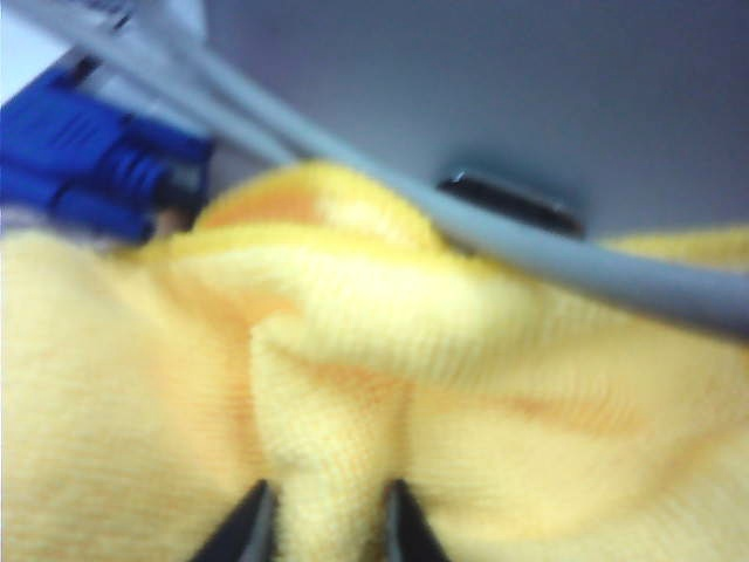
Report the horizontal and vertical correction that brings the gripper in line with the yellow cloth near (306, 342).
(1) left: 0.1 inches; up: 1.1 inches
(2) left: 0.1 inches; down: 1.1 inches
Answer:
(1) left: 0.1 inches; up: 1.1 inches
